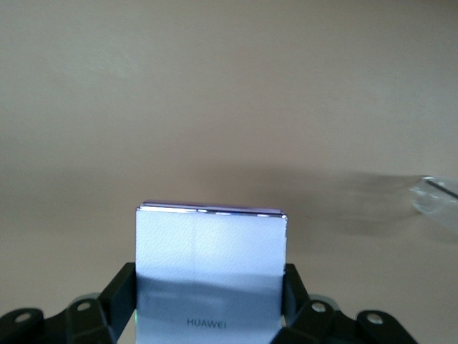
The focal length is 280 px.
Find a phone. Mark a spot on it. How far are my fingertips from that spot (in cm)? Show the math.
Where the fingertips would meet: at (212, 274), depth ≈ 16.4 cm
Phone: at (210, 261), depth ≈ 13.4 cm
Ahead = object depth − fingertip depth = 13.4 − 16.4 = -3.0 cm
Right of the fingertips ≈ 0.1 cm
Down from the fingertips ≈ -1.7 cm
Distance = √(ahead² + right² + down²) = √((-3.0)² + 0.1² + (-1.7)²) = 3.4 cm
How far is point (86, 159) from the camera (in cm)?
39.5
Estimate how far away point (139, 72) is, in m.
0.377
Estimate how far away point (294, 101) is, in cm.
39.8
